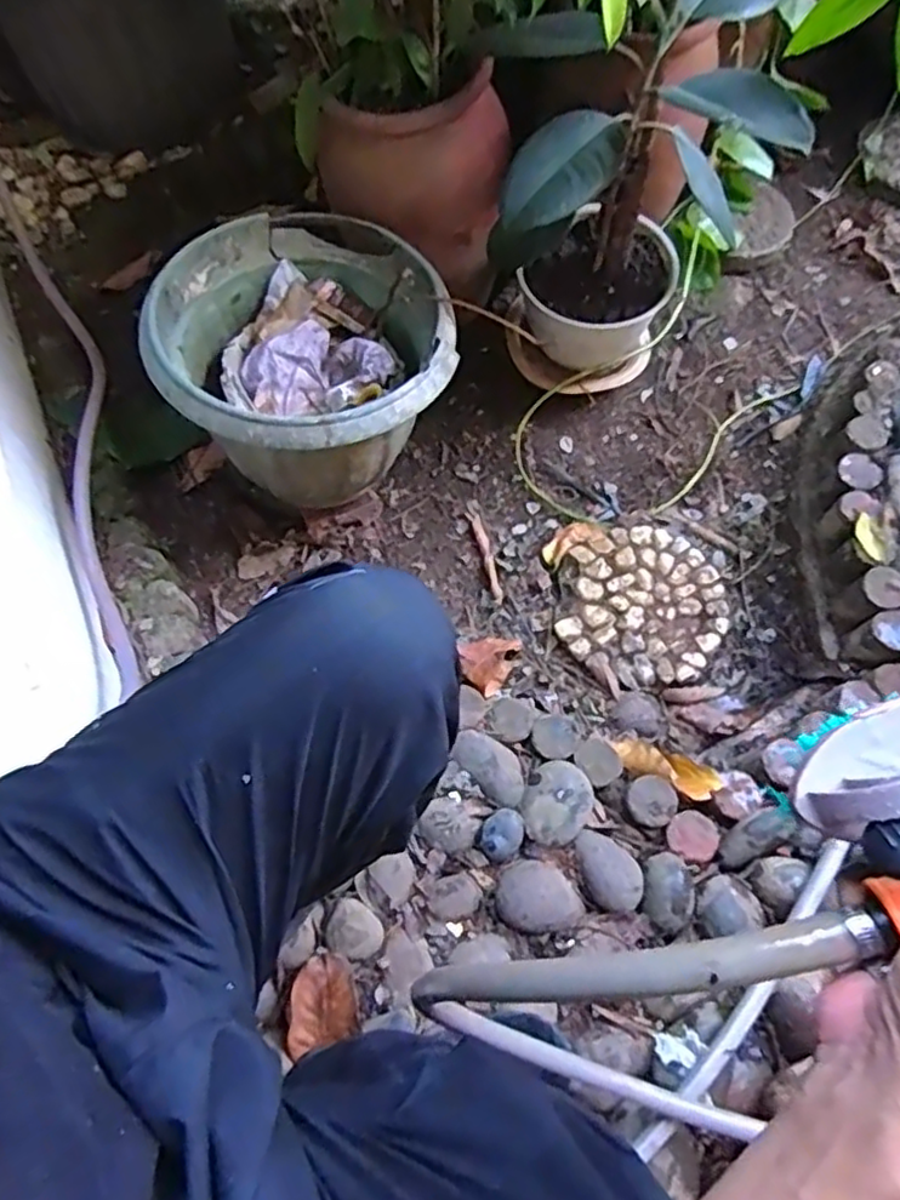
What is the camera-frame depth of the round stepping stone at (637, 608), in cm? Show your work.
Edge pixels: (556, 610), (732, 610)
Physical span across the line of sight ≈ 26.0 cm
Span in the image = 732 − 556 = 176 px
Focal length ≈ 750 px
Distance from the camera = focal length × physical span / span in the image = 750 × 26.0 / 176 = 110.8 cm
